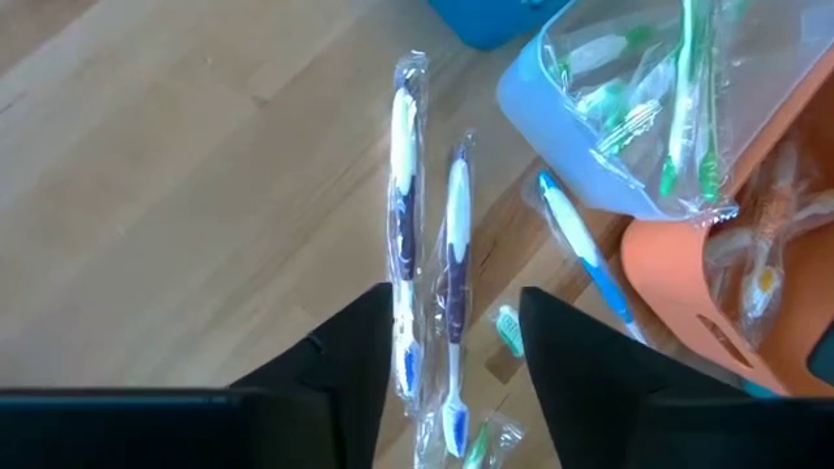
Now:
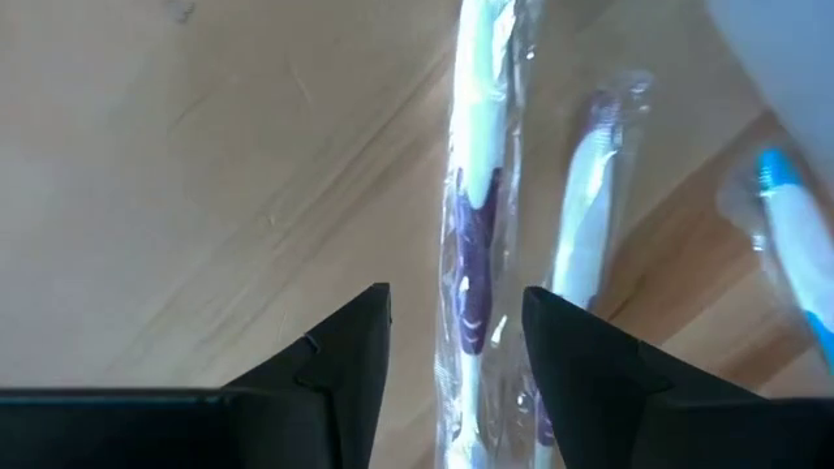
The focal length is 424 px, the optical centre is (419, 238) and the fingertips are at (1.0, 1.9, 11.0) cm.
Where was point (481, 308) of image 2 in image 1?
[410, 250]
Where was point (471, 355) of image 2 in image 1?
[406, 280]
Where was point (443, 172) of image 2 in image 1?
[387, 180]
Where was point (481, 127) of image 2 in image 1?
[405, 155]
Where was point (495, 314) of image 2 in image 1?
[418, 254]
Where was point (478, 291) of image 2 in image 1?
[408, 240]
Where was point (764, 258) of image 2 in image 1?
[554, 229]
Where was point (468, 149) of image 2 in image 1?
[400, 166]
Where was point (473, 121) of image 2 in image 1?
[401, 153]
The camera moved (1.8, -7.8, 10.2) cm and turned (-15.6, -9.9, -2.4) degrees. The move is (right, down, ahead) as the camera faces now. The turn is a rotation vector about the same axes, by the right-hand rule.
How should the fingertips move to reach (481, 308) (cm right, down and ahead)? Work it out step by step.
Match in image 1: (410, 250)
Lens distortion: small
Without the rotation = (410, 250) rotated by (15.6, 9.9, 2.4) degrees = (487, 133)
Shift in y = 133 - 308 = -175 px
Pixels from centre = 133 - 238 = -105 px
Depth = (focal length × move down - pixels from centre × move ahead) / shift = (424 × (-7.8) - (-105) × 10.2) / (-175) = (-3307.2 - (-1071)) / (-175) = -2236.2 / (-175) = 12.8 cm
Right of the camera = (x - centre x) × depth / focal length = (481 - 419) × 12.8 / 424 = 1.9 cm
Down from the camera = (y - centre y) × depth / focal length = (308 - 238) × 12.8 / 424 = 2.1 cm
Offset = (right, down, depth) - fingertips = (1.9, 2.1, 12.8) - (1.0, 1.9, 11.0) = (0.9, 0.2, 1.8) cm
Between the fingers? no
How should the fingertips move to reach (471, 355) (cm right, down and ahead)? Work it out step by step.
Match in image 1: (406, 280)
Lens distortion: small
Without the rotation = (406, 280) rotated by (15.6, 9.9, 2.4) degrees = (481, 164)
Shift in y = 164 - 355 = -191 px
Pixels from centre = 164 - 238 = -74 px
Depth = (focal length × move down - pixels from centre × move ahead) / shift = (424 × (-7.8) - (-74) × 10.2) / (-191) = (-3307.2 - (-754.8)) / (-191) = -2552.4 / (-191) = 13.4 cm
Right of the camera = (x - centre x) × depth / focal length = (471 - 419) × 13.4 / 424 = 1.6 cm
Down from the camera = (y - centre y) × depth / focal length = (355 - 238) × 13.4 / 424 = 3.7 cm
Offset = (right, down, depth) - fingertips = (1.6, 3.7, 13.4) - (1.0, 1.9, 11.0) = (0.6, 1.8, 2.4) cm
Between the fingers? no
